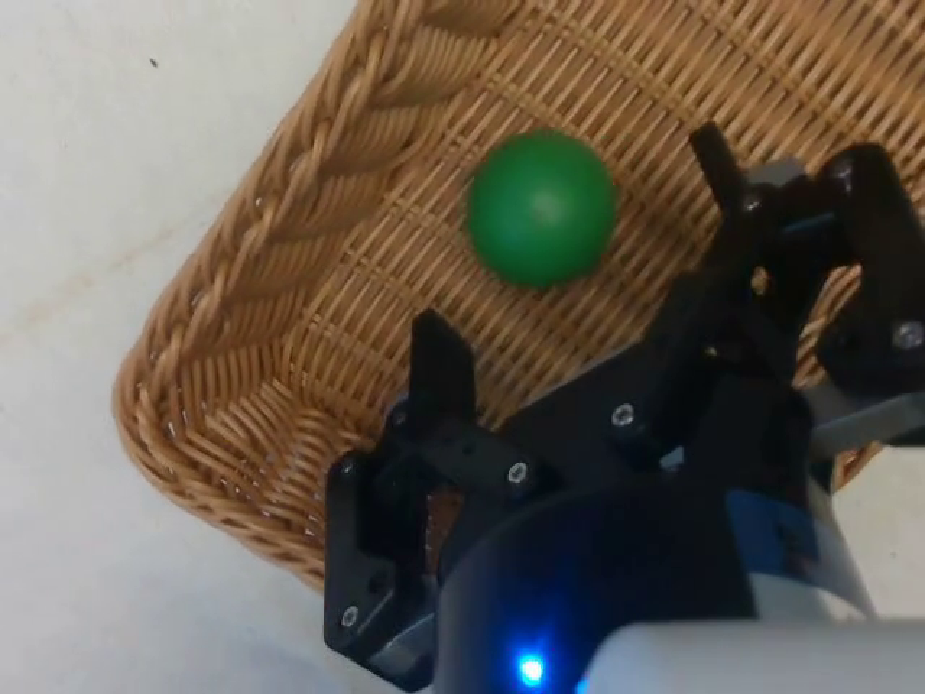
object width the ball seen at column 541, row 206: 0.05m
the weave seen at column 275, row 273 ↔ the ball seen at column 541, row 206 distance: 0.08m
depth reading for the weave seen at column 275, row 273: 0.27m
